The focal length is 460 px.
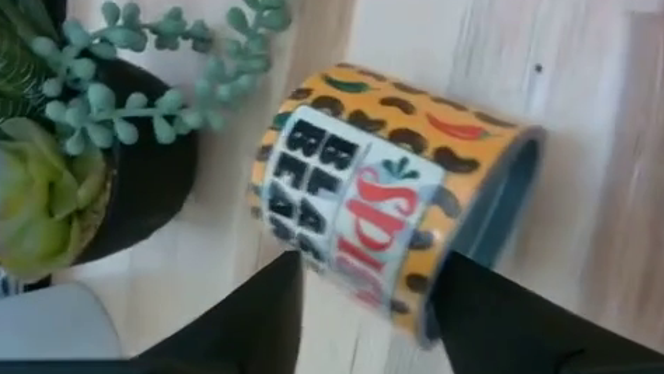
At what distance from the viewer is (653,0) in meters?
0.124

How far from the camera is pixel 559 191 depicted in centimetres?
14.0

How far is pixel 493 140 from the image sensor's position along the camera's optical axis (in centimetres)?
9.3

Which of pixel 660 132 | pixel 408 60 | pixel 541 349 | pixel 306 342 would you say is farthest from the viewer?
pixel 306 342

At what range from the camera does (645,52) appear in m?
0.126

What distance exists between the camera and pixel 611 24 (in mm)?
130

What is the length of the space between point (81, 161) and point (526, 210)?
16.2 cm

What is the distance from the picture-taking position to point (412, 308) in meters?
0.095

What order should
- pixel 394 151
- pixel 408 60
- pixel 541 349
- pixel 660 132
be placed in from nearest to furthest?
1. pixel 541 349
2. pixel 394 151
3. pixel 660 132
4. pixel 408 60

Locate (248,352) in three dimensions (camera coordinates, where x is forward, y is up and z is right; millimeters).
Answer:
(60, -22, -11)

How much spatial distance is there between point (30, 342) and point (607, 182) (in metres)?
0.298

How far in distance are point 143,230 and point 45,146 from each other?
0.055m

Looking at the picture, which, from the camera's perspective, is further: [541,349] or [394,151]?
[394,151]

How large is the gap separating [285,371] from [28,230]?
0.478ft

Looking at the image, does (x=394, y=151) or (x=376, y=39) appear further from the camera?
(x=376, y=39)

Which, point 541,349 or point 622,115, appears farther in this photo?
point 622,115

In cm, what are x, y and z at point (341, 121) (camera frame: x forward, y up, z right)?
(10.4, 1.5, 0.2)

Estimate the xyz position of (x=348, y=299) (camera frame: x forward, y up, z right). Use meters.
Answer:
(0.186, -0.046, 0.006)

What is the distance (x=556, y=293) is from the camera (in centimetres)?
14.2

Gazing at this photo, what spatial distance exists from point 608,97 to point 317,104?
0.086 meters

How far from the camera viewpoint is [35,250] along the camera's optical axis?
0.577 feet

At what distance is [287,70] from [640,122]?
13.0cm

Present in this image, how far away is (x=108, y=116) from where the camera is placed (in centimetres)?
17.0
